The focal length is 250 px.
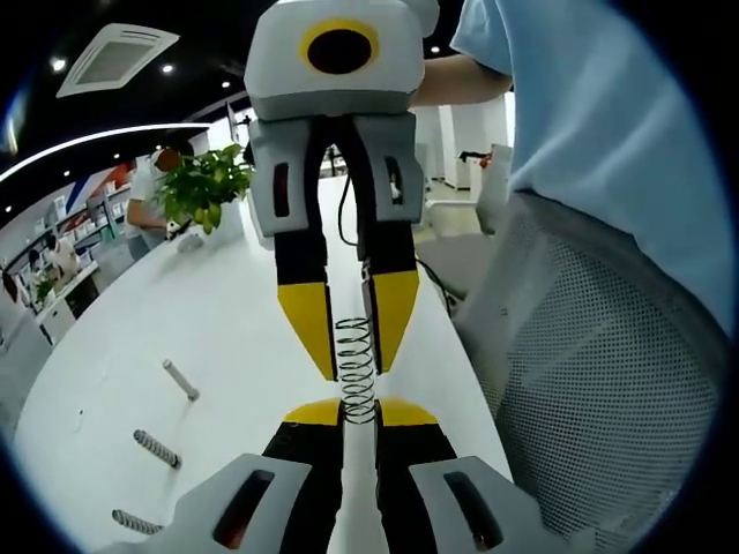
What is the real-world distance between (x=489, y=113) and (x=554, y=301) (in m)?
5.15

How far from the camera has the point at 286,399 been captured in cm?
20.9

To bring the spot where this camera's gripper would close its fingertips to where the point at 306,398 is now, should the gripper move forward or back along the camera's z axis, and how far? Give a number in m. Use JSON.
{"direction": "forward", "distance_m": 0.093}

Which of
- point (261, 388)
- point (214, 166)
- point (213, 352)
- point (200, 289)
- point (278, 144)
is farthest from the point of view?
point (214, 166)

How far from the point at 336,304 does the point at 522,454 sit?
0.944ft

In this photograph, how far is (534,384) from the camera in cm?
16.1

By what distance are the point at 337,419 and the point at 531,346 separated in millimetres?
190

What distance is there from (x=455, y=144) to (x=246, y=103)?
14.910 feet

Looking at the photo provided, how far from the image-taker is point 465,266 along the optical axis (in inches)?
35.91

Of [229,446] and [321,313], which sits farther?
[229,446]

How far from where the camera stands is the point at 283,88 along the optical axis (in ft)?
0.23

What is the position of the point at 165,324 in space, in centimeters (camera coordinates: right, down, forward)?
(-36.7, 7.1, 33.7)

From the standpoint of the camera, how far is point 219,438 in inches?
6.63

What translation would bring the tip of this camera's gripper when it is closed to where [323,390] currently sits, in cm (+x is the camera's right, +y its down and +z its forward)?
(-4.2, 4.1, 10.0)

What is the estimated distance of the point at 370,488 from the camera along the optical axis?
0.433ft

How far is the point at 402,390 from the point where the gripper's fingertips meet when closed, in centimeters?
10.3

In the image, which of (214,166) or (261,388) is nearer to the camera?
(261,388)

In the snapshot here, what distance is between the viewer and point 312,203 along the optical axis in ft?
0.33

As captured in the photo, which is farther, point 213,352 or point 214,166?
point 214,166

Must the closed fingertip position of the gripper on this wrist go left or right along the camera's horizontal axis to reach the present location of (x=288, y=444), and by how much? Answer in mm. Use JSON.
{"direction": "left", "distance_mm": 27}

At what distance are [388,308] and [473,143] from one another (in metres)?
4.95

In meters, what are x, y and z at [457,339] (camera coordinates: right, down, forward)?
(0.103, 0.059, 0.249)

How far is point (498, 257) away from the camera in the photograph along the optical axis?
22.3cm

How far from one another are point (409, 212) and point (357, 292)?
0.829 feet

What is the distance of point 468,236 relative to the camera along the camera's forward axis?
116.1 centimetres

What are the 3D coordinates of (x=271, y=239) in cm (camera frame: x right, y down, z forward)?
(-3.9, -2.0, 9.8)

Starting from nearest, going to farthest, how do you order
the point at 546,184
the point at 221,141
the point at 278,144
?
the point at 278,144, the point at 546,184, the point at 221,141
